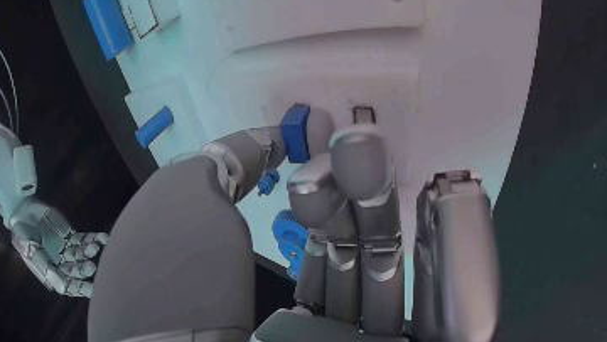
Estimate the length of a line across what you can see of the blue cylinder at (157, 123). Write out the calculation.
Actual span ~ 3.6 cm
Endpoints: (139, 142), (170, 111)
Span in the image = sqrt((170 - 139)**2 + (142 - 111)**2) = 44 px
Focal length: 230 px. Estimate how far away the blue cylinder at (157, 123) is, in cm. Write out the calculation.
Depth = focal length * actual span / span in the image = 230 * 3.6 / 44 = 18.8 cm
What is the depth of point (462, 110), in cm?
8.3
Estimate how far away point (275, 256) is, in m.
0.291
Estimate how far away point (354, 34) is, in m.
0.093
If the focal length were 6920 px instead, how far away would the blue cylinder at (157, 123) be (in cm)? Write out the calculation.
Depth = focal length * actual span / span in the image = 6920 * 3.6 / 44 = 566.2 cm
